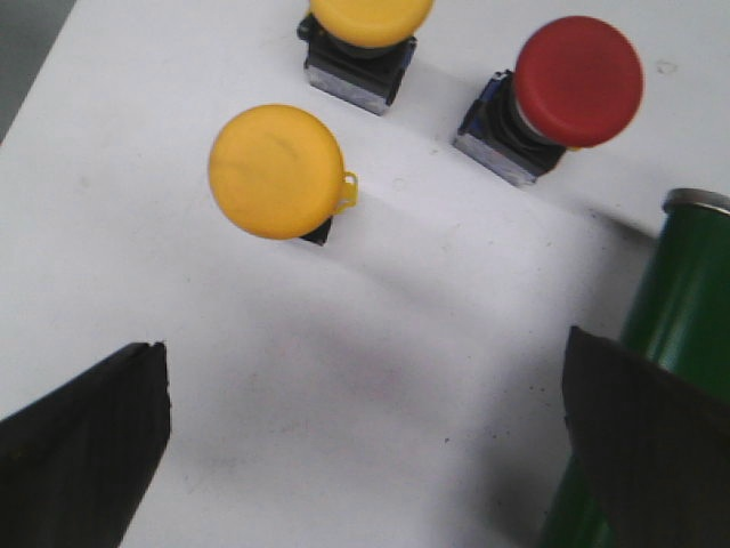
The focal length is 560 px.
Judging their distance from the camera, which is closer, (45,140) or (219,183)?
(219,183)

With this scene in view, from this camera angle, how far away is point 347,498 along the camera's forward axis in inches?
8.94

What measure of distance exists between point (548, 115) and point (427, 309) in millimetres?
98

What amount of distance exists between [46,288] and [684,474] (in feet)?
0.745

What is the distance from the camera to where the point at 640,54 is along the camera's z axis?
0.246m

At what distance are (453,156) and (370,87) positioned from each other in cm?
5.1

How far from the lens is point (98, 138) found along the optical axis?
0.750ft

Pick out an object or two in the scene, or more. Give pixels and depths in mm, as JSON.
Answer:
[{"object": "white tabletop", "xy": [376, 377], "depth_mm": 230}]

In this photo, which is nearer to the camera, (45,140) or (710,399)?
(710,399)

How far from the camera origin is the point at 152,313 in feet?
0.743

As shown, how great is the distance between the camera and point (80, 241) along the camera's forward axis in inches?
8.90

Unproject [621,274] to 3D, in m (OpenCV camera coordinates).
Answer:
(0.108, 0.011, 0.239)

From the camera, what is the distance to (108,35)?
23.1 centimetres

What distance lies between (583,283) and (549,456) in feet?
0.238

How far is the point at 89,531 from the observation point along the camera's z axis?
7.3 cm

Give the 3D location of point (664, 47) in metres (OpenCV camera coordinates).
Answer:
(0.131, -0.088, 0.247)

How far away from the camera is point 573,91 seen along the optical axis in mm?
165

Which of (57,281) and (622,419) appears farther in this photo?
(57,281)
